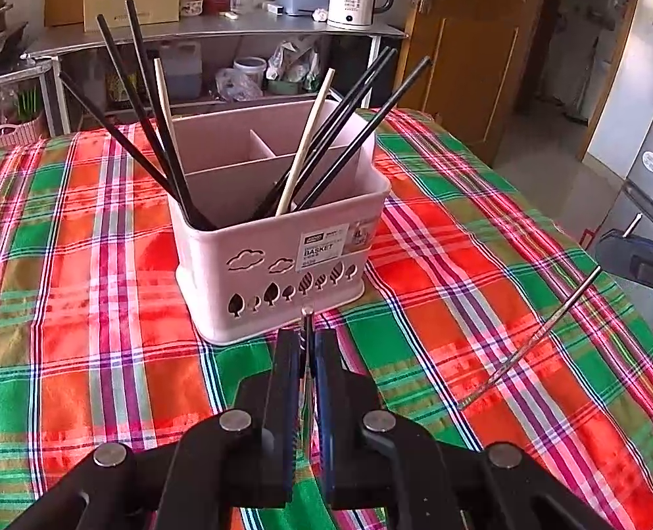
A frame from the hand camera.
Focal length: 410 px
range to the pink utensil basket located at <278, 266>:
27.4 centimetres
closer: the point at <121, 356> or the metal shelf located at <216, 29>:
the point at <121, 356>
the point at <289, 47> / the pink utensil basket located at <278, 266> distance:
129.0 centimetres
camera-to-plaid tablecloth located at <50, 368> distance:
24.6 centimetres
